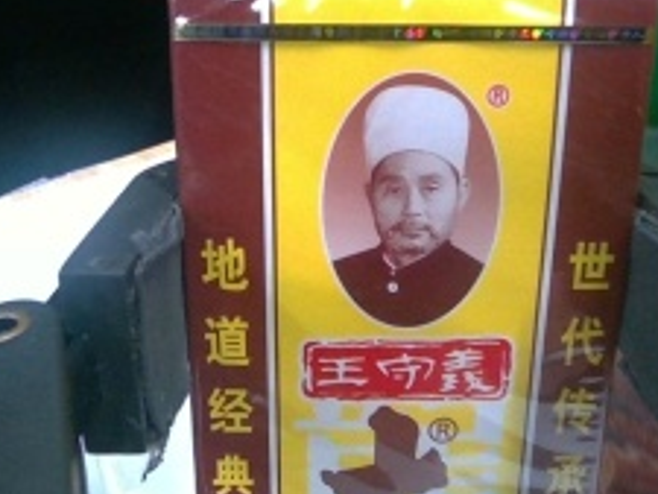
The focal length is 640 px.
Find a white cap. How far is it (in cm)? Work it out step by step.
Location: (413, 115)
Edges: (367, 127), (466, 130)
Size in the image = sqrt((466 - 367)**2 + (130 - 127)**2) = 99 px
Physical size ~ 1.2 cm
Depth = focal length * physical size / size in the image = 640 * 1.2 / 99 = 7.8 cm
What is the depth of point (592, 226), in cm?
8.0
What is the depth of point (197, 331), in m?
0.083
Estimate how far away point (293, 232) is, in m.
0.080
